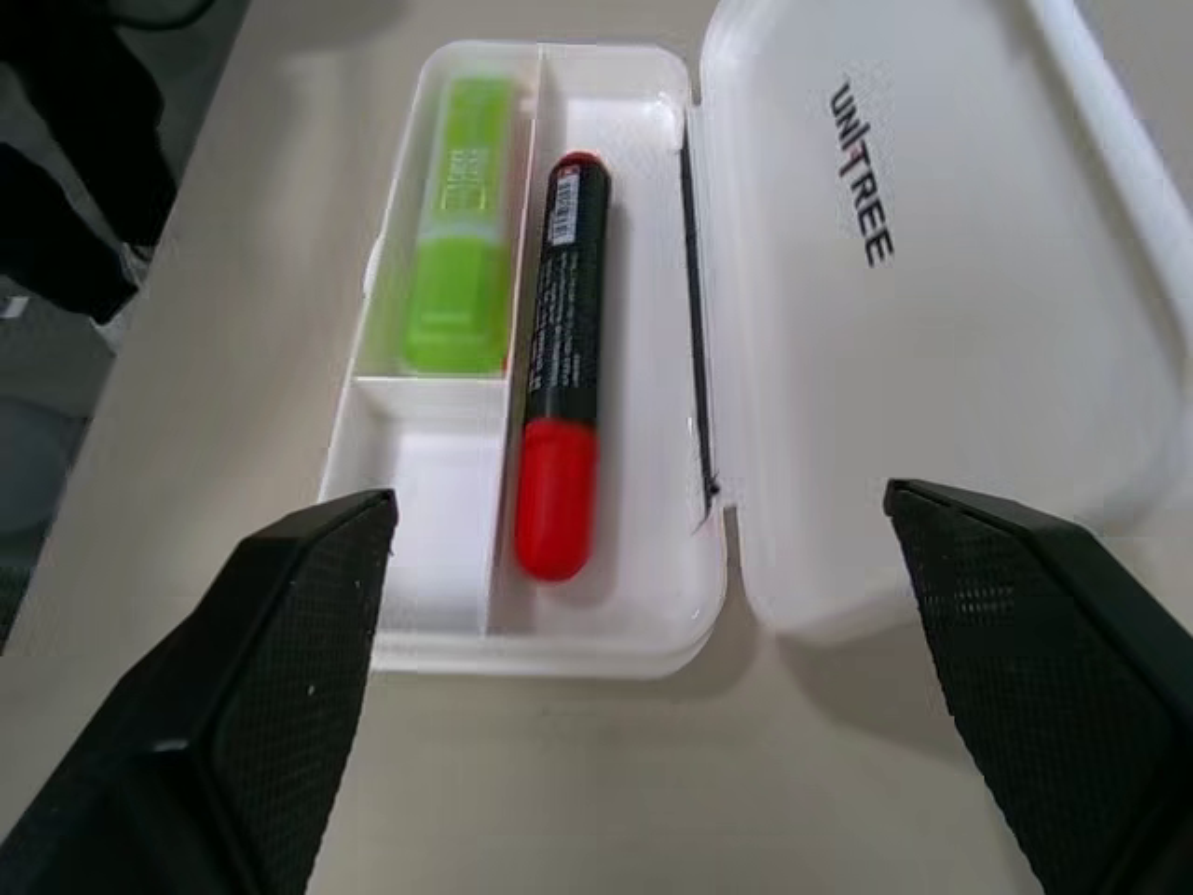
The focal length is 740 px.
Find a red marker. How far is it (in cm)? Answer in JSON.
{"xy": [556, 476], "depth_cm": 16.3}
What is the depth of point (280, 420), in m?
0.188
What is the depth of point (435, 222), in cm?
19.8
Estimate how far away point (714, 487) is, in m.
0.167
